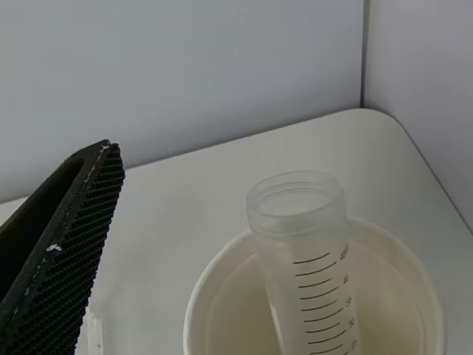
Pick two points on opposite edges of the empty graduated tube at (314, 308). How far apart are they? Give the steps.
Real size: about 2.7 cm
Edges: (272, 316), (353, 301)
Size in the image = sqrt((353 - 272)^2 + (316 - 301)^2) = 82 px
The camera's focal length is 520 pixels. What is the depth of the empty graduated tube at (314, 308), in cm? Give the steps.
Distance = focal length * real size / size in the image = 520 * 2.7 / 82 = 17.1 cm
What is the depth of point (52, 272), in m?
0.087
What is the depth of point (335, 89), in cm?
34.7
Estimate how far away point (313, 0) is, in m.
0.293
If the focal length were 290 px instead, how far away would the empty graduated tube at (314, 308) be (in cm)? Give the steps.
Distance = focal length * real size / size in the image = 290 * 2.7 / 82 = 9.5 cm
